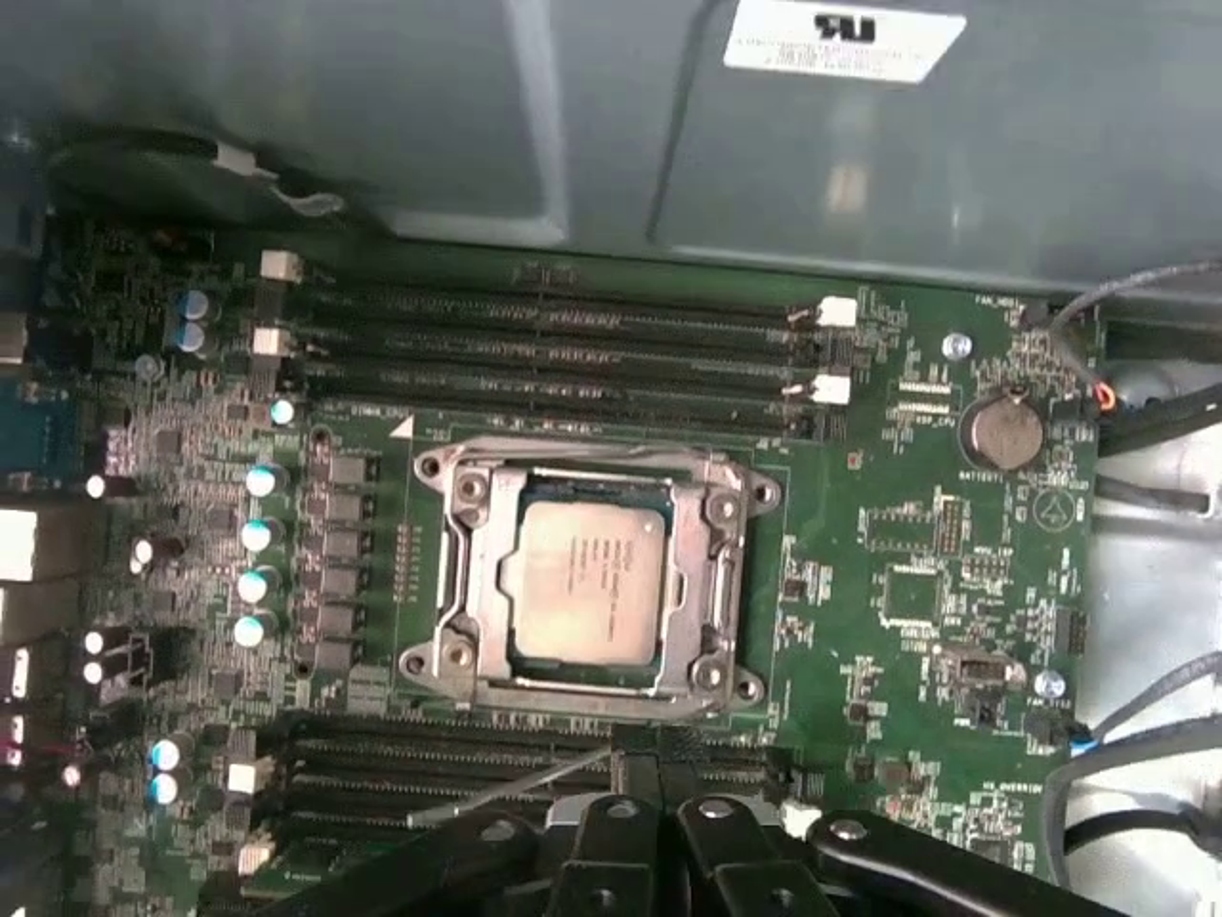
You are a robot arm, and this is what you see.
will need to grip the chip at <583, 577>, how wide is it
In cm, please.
around 4.3 centimetres
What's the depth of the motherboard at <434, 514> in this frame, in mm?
around 216 millimetres
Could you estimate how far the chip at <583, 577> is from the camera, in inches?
around 8.2 inches
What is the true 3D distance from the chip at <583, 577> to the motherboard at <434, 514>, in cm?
around 4.7 centimetres
